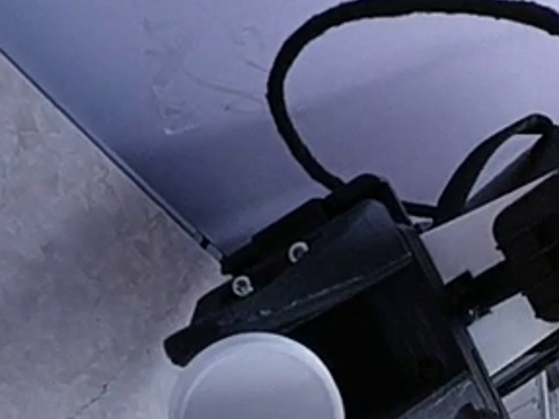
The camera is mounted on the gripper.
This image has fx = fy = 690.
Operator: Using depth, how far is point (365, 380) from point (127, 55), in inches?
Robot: 23.5in
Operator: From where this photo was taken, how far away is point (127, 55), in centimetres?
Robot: 72.3cm
